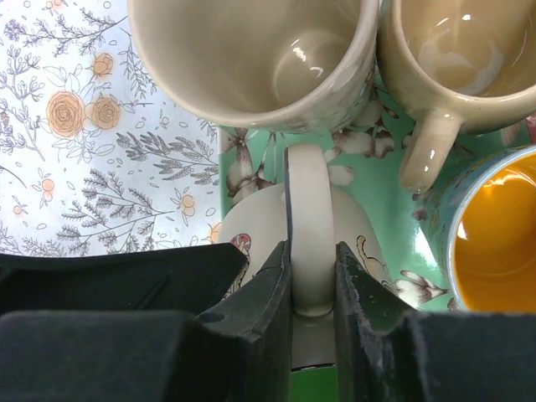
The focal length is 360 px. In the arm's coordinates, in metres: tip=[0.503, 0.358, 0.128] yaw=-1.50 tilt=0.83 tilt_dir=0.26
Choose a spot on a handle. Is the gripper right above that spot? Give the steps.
Handle: pixel (309, 204)
Where the gripper would land: (349, 219)
Gap right in the image ≈ 0.003 m
Gap up in the image ≈ 0.021 m
Image right, in the arm's axes = (cos(yaw), sin(yaw)) = (cos(-1.50), sin(-1.50)) = (0.071, -0.997)
Image up, in the arm's axes = (-sin(yaw), cos(yaw)) = (0.997, 0.071)
Move = gap right × image right + gap up × image up = 0.003 × (0.071, -0.997) + 0.021 × (0.997, 0.071) = (0.021, -0.002) m
Target = tip + move = (0.503, 0.358) + (0.021, -0.002) = (0.524, 0.356) m
Distance to move = √(0.021² + (-0.002)²) = 0.021 m
Lined up (within 0.02 m)? 0.021 ≥ 0.02, so no
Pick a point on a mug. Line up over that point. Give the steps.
Mug: pixel (479, 59)
Where the gripper would land: (349, 219)
Gap right in the image ≈ 0.086 m
Gap up in the image ≈ 0.107 m
Image right, in the arm's axes = (cos(yaw), sin(yaw)) = (cos(-1.50), sin(-1.50)) = (0.071, -0.997)
Image up, in the arm's axes = (-sin(yaw), cos(yaw)) = (0.997, 0.071)
Move = gap right × image right + gap up × image up = 0.086 × (0.071, -0.997) + 0.107 × (0.997, 0.071) = (0.113, -0.078) m
Target = tip + move = (0.503, 0.358) + (0.113, -0.078) = (0.616, 0.280) m
Distance to move = √(0.113² + (-0.078)²) = 0.137 m
Already lined up (within 0.02 m)? 0.137 ≥ 0.02, so no
